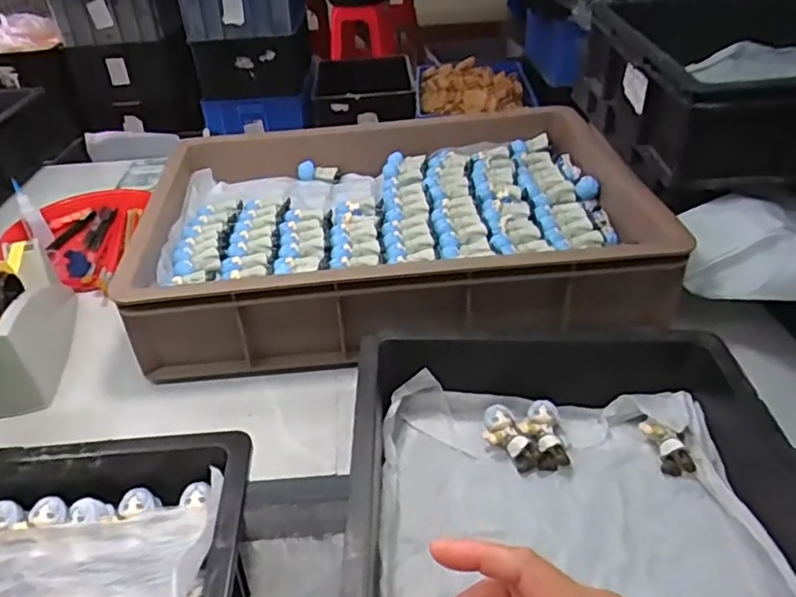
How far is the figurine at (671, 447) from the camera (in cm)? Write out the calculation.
Edges: (648, 417), (679, 476)
Physical span ≈ 5.7 cm
Span in pixels = √((679 - 648)² + (476 - 417)²) = 67 px
Focal length ≈ 620 px
Depth = focal length × physical span / span in pixels = 620 × 5.7 / 67 = 52.7 cm
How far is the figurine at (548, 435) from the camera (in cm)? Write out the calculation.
Edges: (534, 401), (553, 471)
Physical span ≈ 6.4 cm
Span in pixels = √((553 - 534)² + (471 - 401)²) = 73 px
Depth = focal length × physical span / span in pixels = 620 × 6.4 / 73 = 54.4 cm
